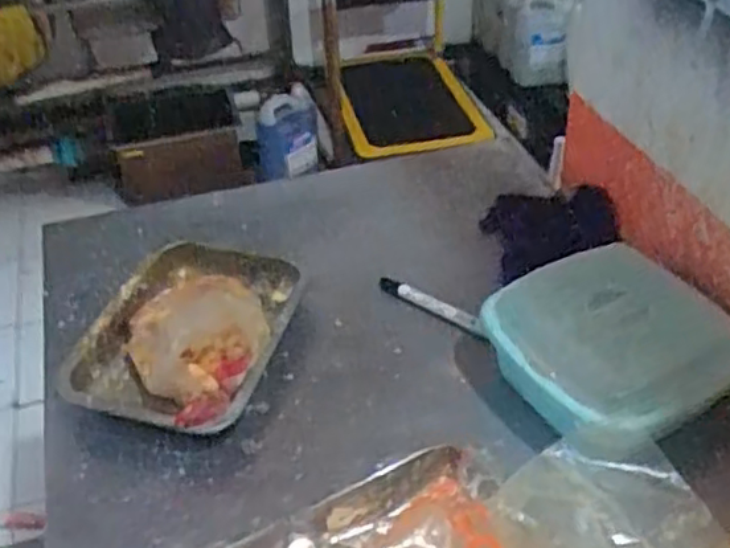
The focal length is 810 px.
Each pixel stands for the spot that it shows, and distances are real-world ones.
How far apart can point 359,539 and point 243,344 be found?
0.734ft

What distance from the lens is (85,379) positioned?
2.682 ft

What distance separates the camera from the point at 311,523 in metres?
0.687

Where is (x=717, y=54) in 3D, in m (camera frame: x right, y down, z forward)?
(0.326, -0.203, 0.758)

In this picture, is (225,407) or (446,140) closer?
(225,407)

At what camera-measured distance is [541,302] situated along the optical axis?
0.760 m

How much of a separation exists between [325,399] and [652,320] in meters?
0.328

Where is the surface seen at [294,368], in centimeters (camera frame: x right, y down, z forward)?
(-7.5, 10.0, 86.0)

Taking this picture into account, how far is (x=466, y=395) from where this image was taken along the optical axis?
843mm

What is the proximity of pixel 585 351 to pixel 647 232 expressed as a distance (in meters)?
0.232

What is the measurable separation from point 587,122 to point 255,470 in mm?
590

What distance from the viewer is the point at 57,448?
0.776m

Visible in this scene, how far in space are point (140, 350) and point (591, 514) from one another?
451mm

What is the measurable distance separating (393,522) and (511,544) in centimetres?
11.9

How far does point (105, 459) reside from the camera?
77.7cm

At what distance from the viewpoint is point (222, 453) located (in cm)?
78.2

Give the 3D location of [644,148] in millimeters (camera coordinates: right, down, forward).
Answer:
(309, -138, 906)

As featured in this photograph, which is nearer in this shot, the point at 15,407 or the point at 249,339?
the point at 249,339

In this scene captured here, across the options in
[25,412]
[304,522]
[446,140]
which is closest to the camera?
[304,522]

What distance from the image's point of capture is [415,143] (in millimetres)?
1106

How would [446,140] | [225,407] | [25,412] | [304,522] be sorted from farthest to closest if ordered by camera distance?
[25,412] > [446,140] > [225,407] > [304,522]

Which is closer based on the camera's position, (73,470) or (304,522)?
(304,522)

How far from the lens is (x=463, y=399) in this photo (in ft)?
2.752
